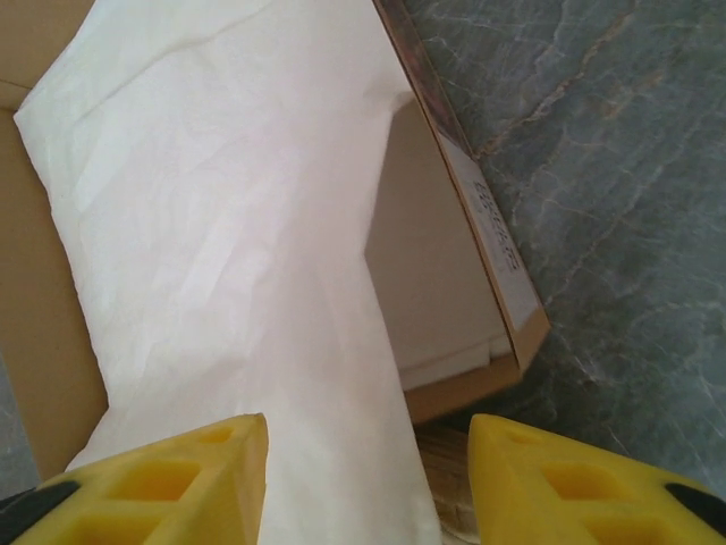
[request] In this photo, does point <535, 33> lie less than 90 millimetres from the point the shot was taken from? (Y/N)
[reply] N
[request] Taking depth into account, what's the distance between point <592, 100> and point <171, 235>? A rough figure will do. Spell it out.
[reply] one hundred sixty-four millimetres
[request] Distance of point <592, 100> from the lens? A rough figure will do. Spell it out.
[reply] one hundred thirty-six millimetres
